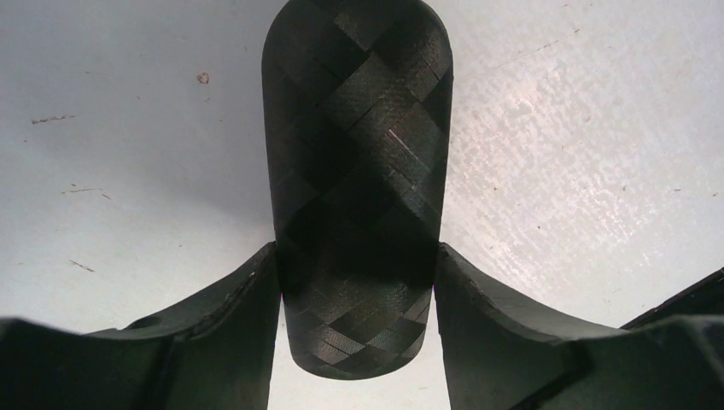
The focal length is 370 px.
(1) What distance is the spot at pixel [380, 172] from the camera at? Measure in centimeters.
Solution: Approximately 11.2 centimeters.
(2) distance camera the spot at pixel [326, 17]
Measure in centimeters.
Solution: Roughly 9.5 centimeters.
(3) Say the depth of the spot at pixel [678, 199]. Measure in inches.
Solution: About 6.8 inches.
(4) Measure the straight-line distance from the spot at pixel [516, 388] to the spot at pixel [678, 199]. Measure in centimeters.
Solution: It comes to 17.0 centimeters.
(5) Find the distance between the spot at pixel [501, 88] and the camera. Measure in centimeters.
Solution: About 14.1 centimeters from the camera.
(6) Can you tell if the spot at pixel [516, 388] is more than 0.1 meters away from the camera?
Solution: No
